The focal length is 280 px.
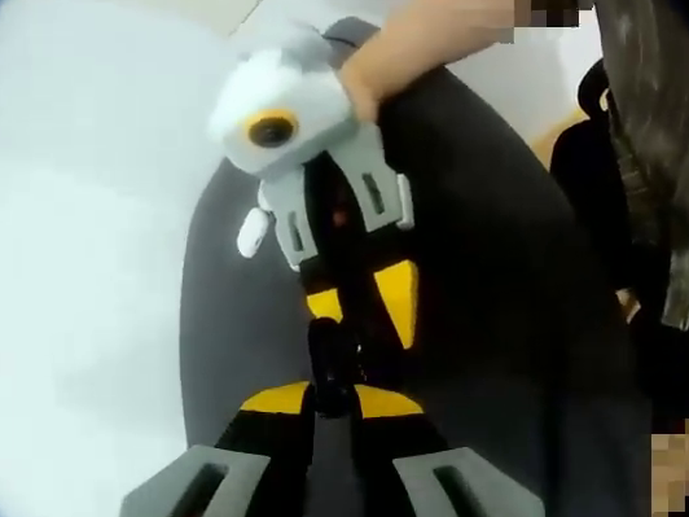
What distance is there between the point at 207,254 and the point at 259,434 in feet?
1.595

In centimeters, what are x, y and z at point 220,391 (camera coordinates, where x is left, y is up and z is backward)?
(17.2, -18.8, -32.5)

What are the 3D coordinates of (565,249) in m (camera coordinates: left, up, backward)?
(-0.112, 0.005, -0.106)

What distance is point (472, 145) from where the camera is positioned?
6.19 inches

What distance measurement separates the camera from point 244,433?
0.217 feet

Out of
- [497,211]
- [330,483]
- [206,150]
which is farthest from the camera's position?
[206,150]

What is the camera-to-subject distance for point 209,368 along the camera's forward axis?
36.9 cm

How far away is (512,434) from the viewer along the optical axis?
0.097 metres

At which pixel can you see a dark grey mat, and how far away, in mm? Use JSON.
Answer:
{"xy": [491, 277], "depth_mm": 132}

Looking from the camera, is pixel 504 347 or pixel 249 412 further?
pixel 504 347

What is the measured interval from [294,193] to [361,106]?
8.0cm

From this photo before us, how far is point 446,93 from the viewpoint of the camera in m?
0.180

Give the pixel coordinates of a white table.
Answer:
(51, 264)

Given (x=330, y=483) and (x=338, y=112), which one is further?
(x=330, y=483)

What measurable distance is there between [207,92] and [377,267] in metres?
0.573

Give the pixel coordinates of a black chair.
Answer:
[588,180]

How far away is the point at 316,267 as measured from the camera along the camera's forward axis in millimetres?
172

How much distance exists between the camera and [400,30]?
161mm

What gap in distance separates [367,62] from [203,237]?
1.640 feet

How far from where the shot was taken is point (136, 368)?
1.465ft
